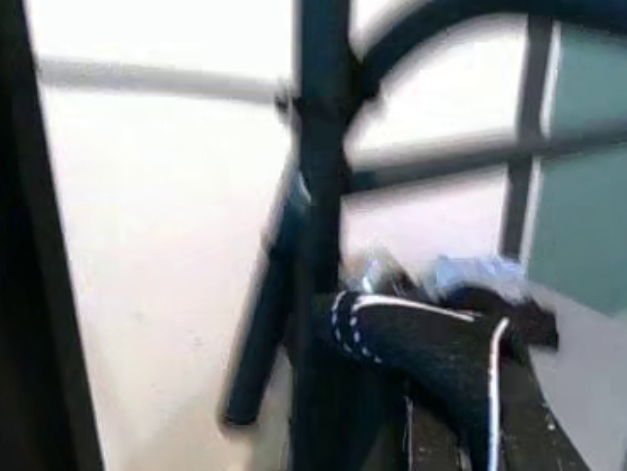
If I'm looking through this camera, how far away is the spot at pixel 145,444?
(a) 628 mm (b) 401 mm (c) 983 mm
c
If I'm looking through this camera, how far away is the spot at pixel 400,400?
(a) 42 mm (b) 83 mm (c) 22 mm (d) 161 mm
b
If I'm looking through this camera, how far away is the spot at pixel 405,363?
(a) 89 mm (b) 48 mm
a
